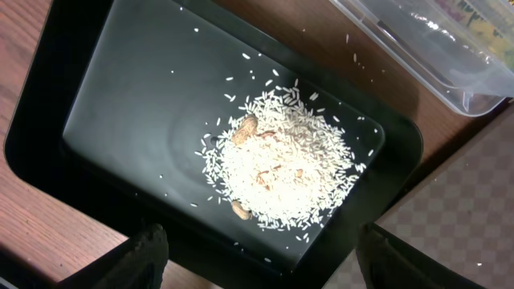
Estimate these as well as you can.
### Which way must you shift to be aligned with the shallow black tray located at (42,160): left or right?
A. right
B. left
B

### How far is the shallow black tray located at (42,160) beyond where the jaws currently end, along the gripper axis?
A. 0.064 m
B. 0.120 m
B

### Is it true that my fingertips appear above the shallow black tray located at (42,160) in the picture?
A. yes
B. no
B

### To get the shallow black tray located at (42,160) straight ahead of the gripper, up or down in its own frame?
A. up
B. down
B

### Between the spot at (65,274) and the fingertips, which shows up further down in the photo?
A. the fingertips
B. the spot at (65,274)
B

